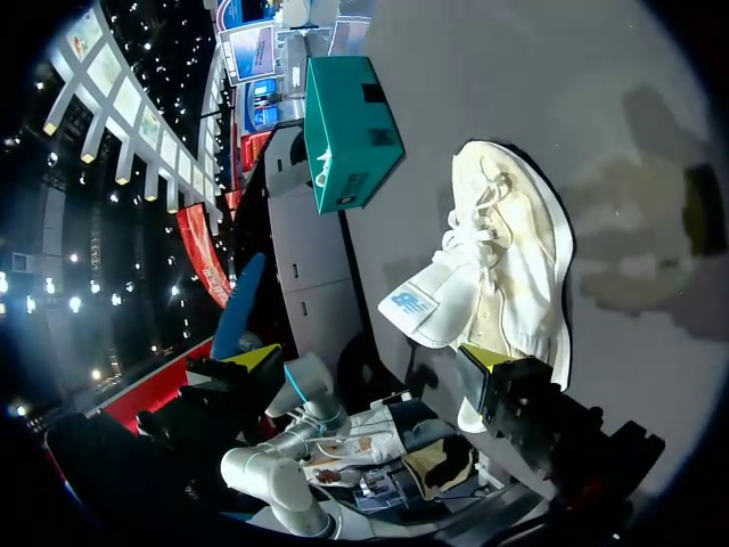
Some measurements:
Looking at the shoe at pixel (509, 268) and the point at (324, 65), the one further back is the point at (324, 65).
Looking at the point at (361, 307) and the point at (207, 302), the one further back is the point at (207, 302).
Looking at the point at (436, 170) and the point at (466, 258), the one further back is the point at (436, 170).
The distance from the point at (466, 258) to the shoe at pixel (509, 268) is 0.04 m.
The direct distance between the point at (436, 170) and the point at (324, 65) works out to 0.36 m.
In camera coordinates, the point at (342, 275) has a depth of 2.63 m.
The distance from the camera to the point at (351, 275) comes out to 2.66 m.
